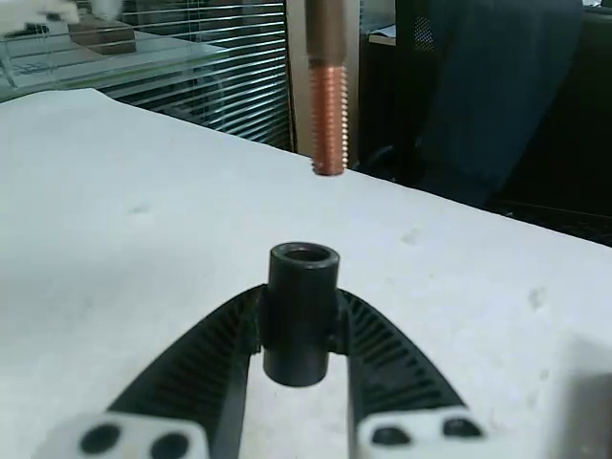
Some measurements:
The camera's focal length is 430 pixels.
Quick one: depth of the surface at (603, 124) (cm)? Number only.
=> 36
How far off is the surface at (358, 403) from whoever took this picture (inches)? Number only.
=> 3
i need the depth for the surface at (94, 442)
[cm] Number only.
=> 7
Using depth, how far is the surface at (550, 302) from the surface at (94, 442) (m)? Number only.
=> 0.32
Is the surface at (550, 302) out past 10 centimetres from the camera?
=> Yes.
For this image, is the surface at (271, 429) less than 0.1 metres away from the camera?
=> No.
